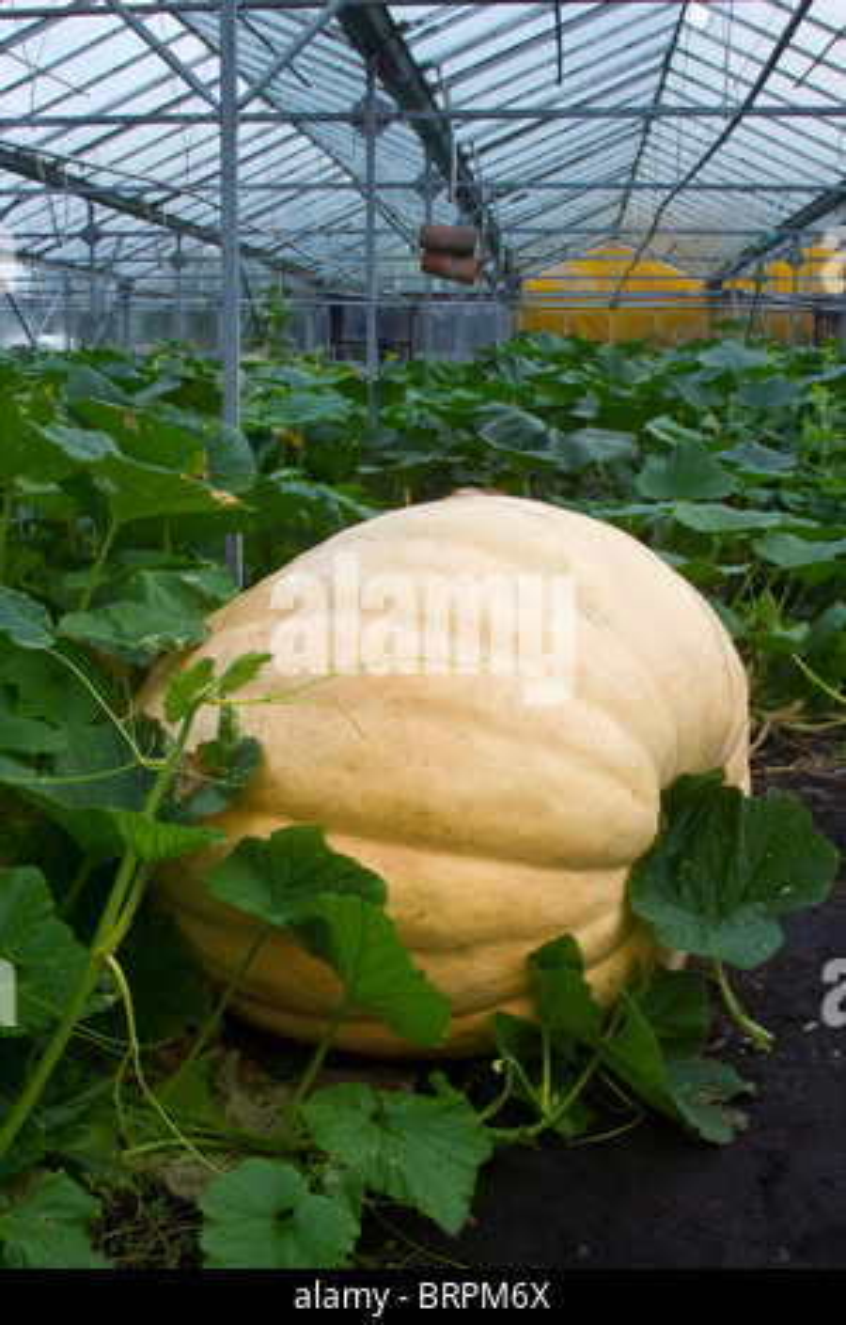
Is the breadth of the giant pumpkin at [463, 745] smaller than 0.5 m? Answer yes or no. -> No
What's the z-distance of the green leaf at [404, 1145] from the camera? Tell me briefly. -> That's 3.22 m.
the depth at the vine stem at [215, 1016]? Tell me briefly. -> The depth is 3.47 m.
